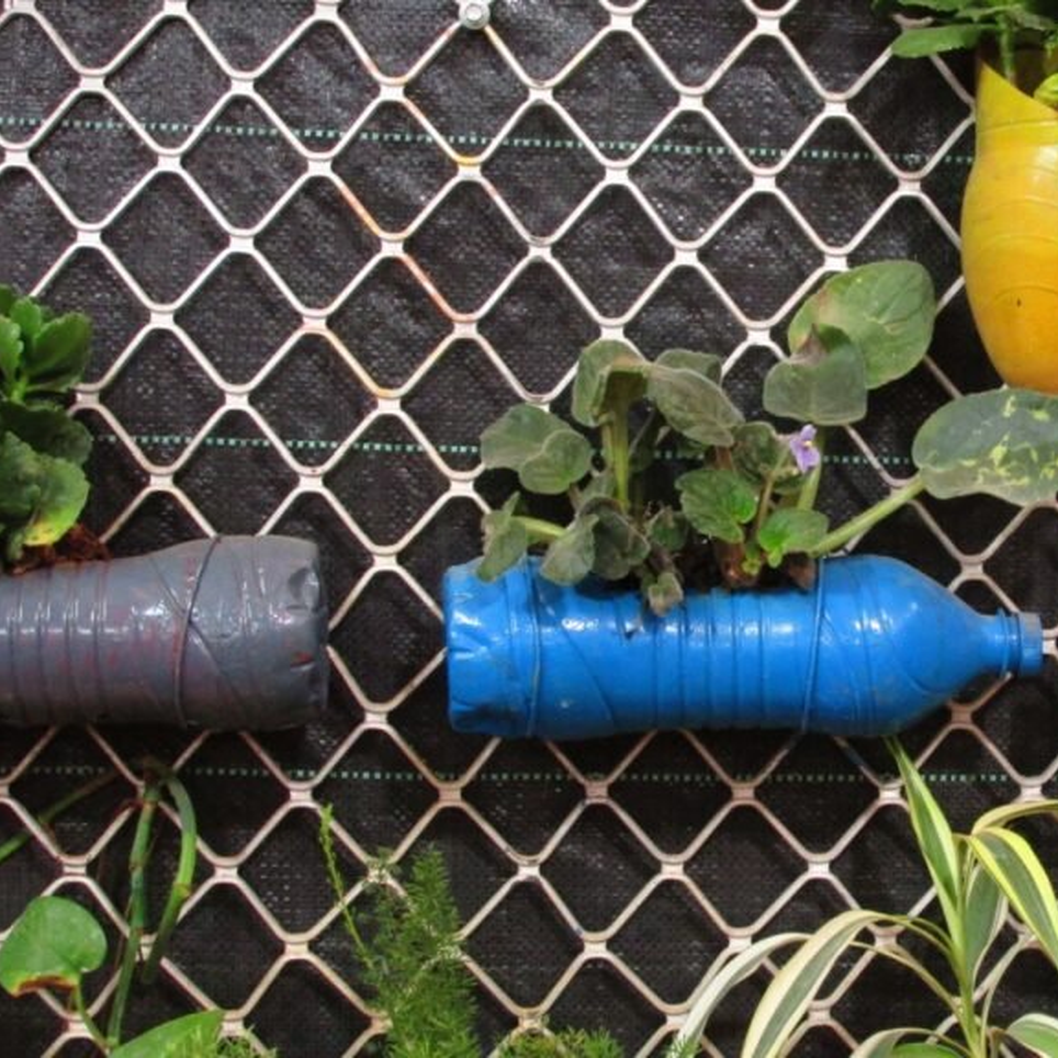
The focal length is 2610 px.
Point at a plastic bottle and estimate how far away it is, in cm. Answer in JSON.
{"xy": [722, 652], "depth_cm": 98.6}
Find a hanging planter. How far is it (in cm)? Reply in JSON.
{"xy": [733, 544], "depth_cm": 99.5}
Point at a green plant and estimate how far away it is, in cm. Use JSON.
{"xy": [1033, 900], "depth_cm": 98.2}
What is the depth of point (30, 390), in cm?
97.6
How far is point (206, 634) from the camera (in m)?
0.962
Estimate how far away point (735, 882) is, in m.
1.060
